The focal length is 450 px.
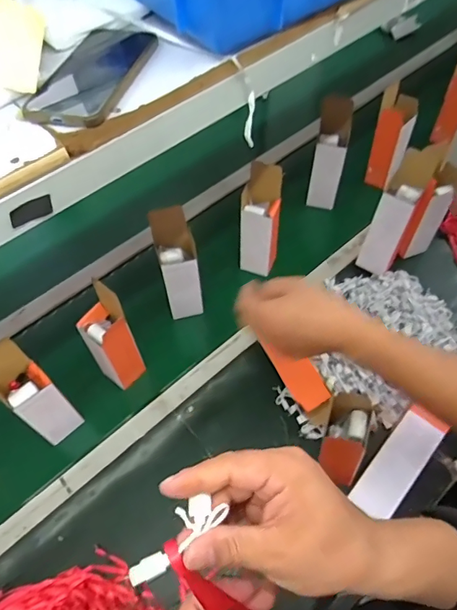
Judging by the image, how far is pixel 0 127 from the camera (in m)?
0.396

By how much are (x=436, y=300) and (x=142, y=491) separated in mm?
659

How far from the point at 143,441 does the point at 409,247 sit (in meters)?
0.676

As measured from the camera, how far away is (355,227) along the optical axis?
109.8 centimetres

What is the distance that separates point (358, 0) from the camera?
0.523 m

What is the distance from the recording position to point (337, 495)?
291mm

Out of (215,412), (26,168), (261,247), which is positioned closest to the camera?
(26,168)

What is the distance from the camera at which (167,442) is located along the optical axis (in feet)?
2.596

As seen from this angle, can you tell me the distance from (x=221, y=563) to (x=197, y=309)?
663mm

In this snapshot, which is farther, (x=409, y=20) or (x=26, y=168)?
(x=409, y=20)

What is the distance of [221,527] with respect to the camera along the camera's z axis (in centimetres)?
28.0

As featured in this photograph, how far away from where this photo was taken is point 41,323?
0.924 metres

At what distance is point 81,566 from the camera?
68.8 cm

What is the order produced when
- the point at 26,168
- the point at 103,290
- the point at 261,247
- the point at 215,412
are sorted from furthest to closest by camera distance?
the point at 261,247
the point at 215,412
the point at 103,290
the point at 26,168

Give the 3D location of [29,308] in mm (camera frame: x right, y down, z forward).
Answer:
(-399, 7, 912)

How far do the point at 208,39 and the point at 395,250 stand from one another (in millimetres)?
637

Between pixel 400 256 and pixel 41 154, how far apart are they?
2.705 feet

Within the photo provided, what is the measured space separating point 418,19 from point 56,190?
1552 millimetres

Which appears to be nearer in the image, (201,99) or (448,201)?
(201,99)

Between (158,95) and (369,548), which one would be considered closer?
(369,548)

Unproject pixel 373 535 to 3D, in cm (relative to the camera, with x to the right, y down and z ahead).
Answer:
(9.4, 15.0, 29.6)

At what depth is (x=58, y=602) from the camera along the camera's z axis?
64.5 centimetres

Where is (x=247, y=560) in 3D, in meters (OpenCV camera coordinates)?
(0.011, 0.154, 0.275)
